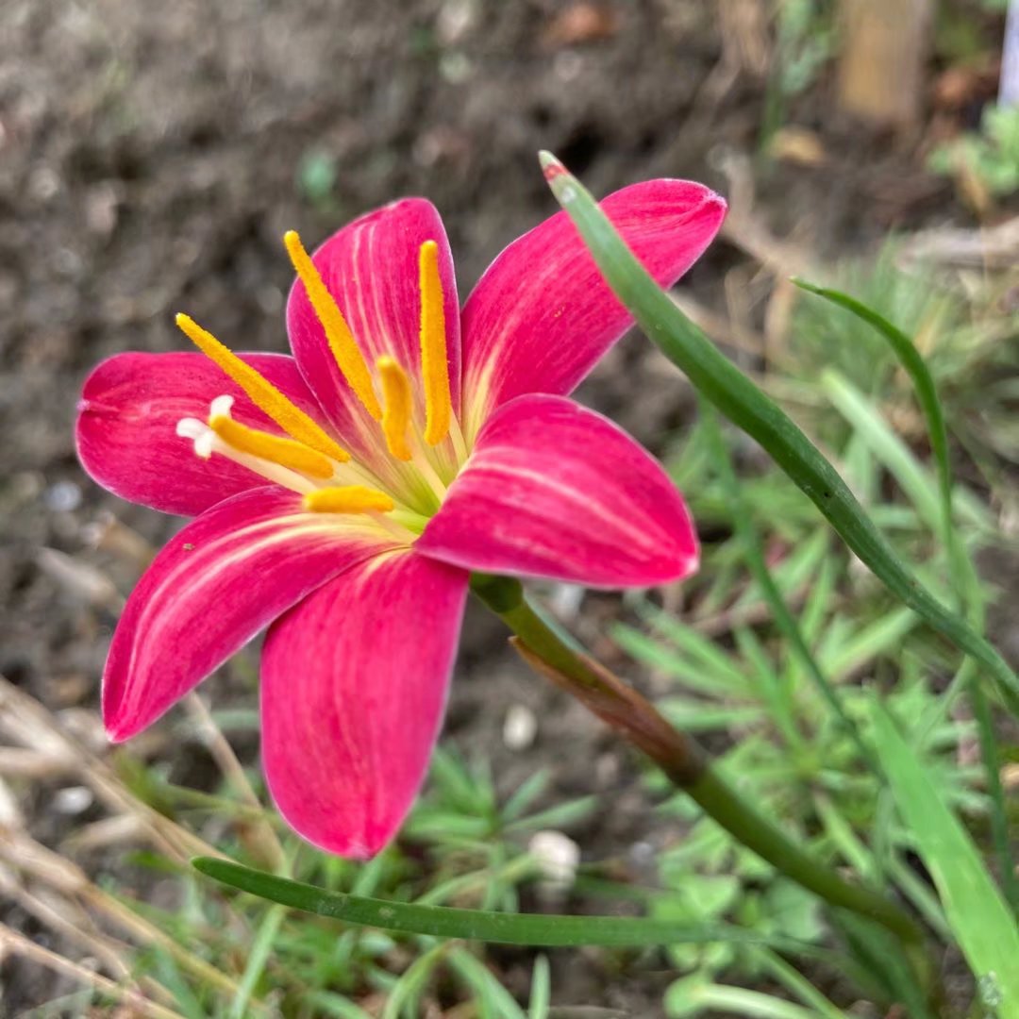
which one closer to camera, the flower stem at (676, 754) or the pink petal at (359, 699)? Format: JSON
Answer: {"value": "pink petal"}
Where along the depth axis is the green leaf tip at (476, 917), counting from the camera? Give it in mm. Format: JSON
Answer: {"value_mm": 138}
What gripper opening do I need for the pink petal at (359, 699)? Give it in mm. Format: JSON
Answer: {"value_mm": 15}
